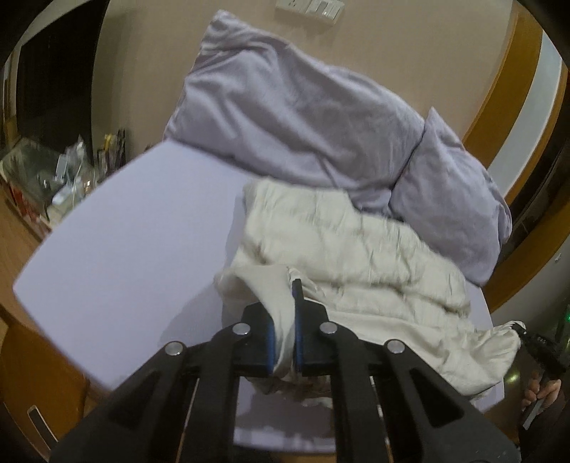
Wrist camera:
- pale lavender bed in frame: Yes.
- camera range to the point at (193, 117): 0.45 m.
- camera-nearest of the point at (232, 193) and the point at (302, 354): The point at (302, 354).
